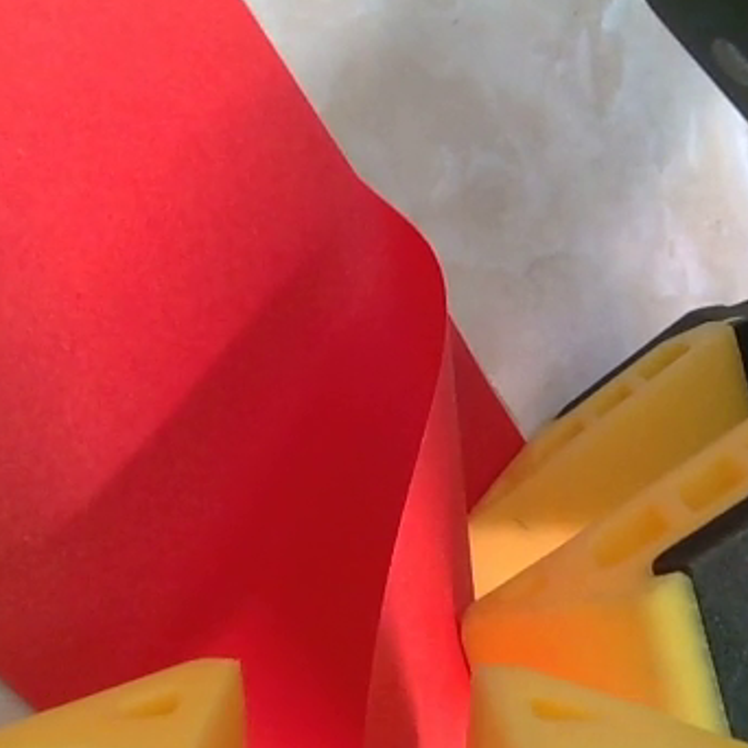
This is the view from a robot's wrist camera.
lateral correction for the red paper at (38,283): Left by 4 cm.
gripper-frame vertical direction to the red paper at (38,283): Up.
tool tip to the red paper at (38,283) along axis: 3 cm.
